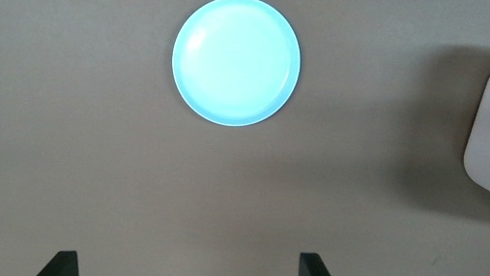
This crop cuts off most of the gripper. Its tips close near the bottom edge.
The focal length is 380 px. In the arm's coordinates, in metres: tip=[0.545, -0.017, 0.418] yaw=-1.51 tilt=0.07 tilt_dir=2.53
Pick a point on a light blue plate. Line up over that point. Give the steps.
Light blue plate: at (235, 55)
Where the gripper would land: (218, 132)
Gap right in the image: about 0.028 m
Gap up in the image: about 0.115 m
Image right, in the arm's axes = (cos(yaw), sin(yaw)) = (cos(-1.51), sin(-1.51)) = (0.061, -0.998)
Image up, in the arm's axes = (-sin(yaw), cos(yaw)) = (0.998, 0.061)
Move = gap right * image right + gap up * image up = 0.028 * (0.061, -0.998) + 0.115 * (0.998, 0.061) = (0.116, -0.021) m
Goal = tip + move = (0.545, -0.017) + (0.116, -0.021) = (0.661, -0.038) m
Distance to move = sqrt(0.116^2 + (-0.021)^2) = 0.118 m
Lined up to begin with (within 0.02 m)? 0.118 >= 0.02, so no
